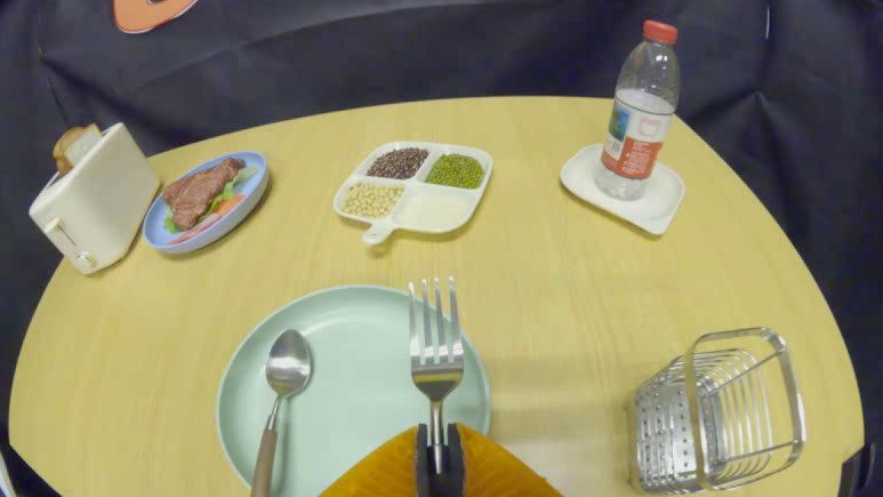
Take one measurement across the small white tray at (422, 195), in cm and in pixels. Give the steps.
Actual span ≈ 18.6 cm
Edges: (333, 201), (491, 175)
Apparent span = √((491 - 333)² + (201 - 175)²) = 160 px
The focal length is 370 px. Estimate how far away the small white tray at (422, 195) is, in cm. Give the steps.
Distance from the camera = focal length × actual span / apparent span = 370 × 18.6 / 160 = 43.0 cm
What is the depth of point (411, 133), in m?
0.525
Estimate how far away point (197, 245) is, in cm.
35.7
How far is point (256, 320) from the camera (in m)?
0.306
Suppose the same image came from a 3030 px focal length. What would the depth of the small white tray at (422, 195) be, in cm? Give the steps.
Distance from the camera = focal length × actual span / apparent span = 3030 × 18.6 / 160 = 352.2 cm
